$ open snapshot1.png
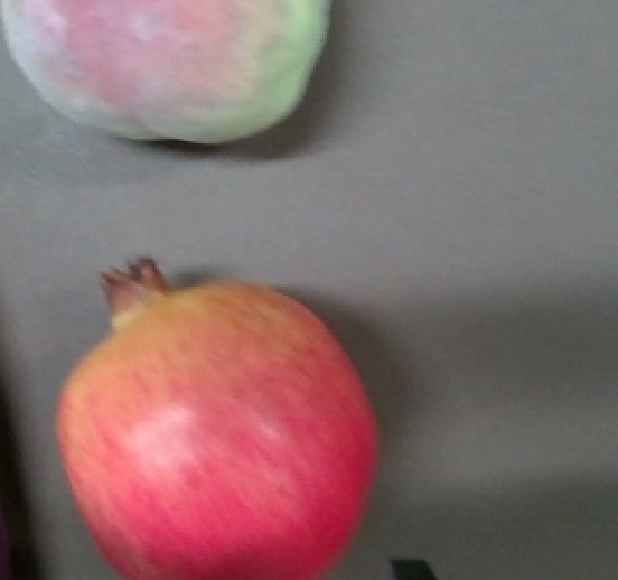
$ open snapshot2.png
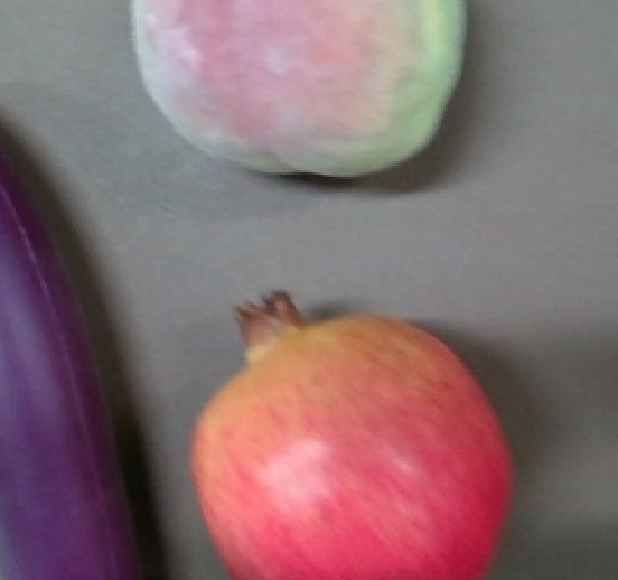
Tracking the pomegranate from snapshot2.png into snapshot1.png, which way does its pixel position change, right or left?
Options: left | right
left
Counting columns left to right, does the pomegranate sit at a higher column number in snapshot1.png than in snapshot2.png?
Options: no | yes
no
